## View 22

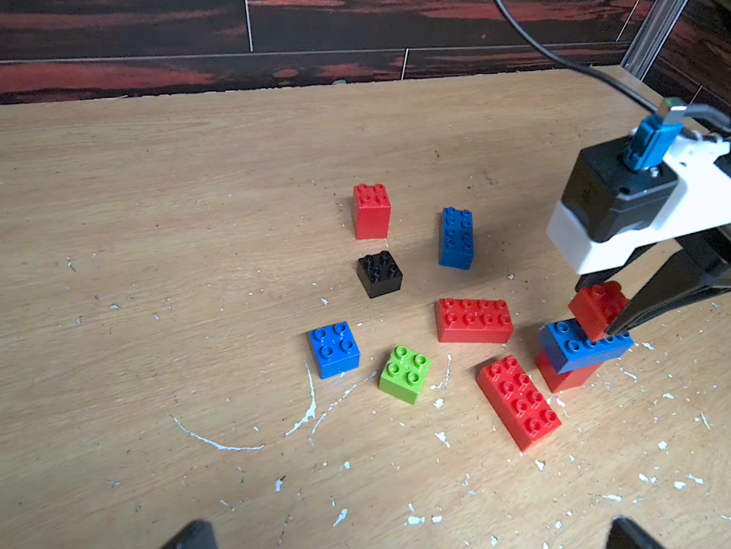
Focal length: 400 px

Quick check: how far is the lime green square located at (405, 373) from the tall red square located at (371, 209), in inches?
6.2 inches
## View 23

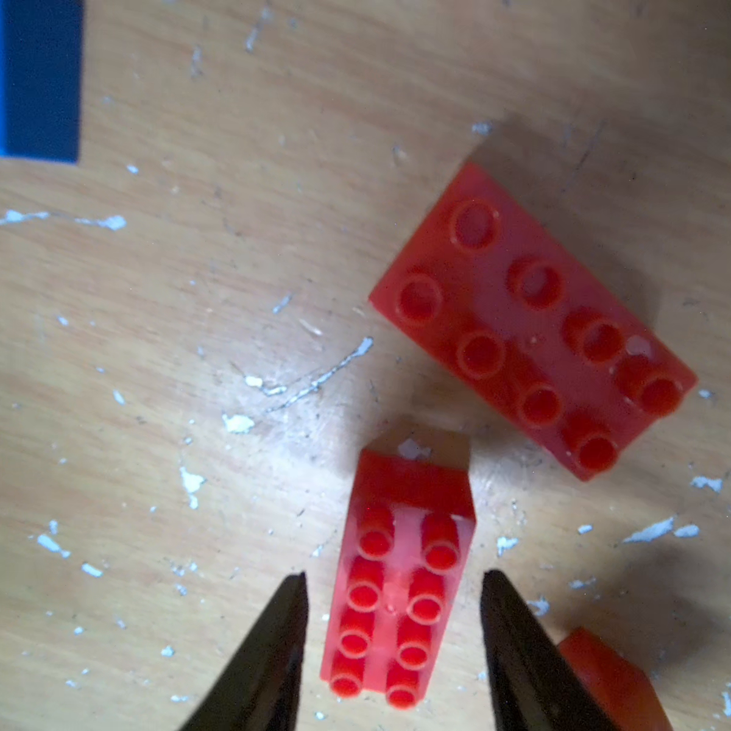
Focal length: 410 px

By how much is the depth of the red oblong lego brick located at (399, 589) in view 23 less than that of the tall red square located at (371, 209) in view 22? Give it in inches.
10.8 inches
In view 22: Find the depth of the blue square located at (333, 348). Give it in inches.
12.2 inches
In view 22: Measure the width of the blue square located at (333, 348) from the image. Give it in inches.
1.3 inches
